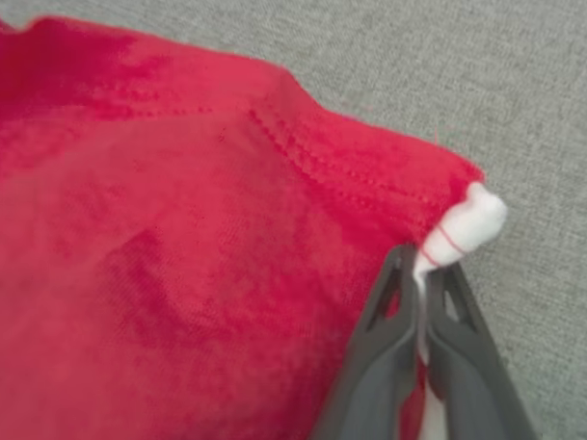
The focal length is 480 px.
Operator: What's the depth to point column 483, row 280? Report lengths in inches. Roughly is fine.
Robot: Around 4 in.
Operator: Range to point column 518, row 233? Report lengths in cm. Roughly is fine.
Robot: 11 cm from the camera.
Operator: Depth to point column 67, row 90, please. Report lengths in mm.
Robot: Estimated at 142 mm.
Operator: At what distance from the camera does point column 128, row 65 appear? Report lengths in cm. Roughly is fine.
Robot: I'd estimate 14 cm.
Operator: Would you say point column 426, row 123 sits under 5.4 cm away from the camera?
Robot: No
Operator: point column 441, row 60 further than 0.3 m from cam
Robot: No
